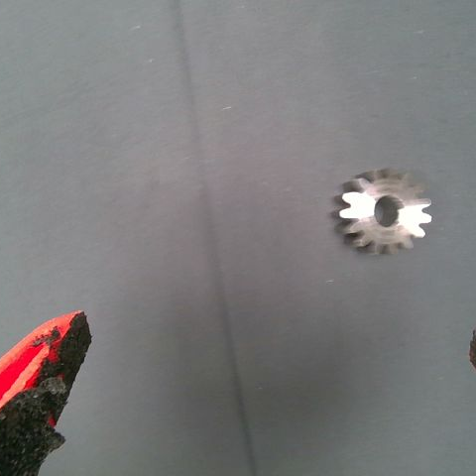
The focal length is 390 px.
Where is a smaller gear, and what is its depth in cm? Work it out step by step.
Position in the image: (385, 215)
Opposite edges: (385, 170), (385, 253)
Apparent size = 253 - 170 = 83 px
Physical size ≈ 4.4 cm
Distance from the camera = focal length * physical size / apparent size = 390 * 4.4 / 83 = 20.7 cm
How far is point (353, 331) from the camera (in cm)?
21.9
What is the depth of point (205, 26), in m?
0.203
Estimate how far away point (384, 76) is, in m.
0.209
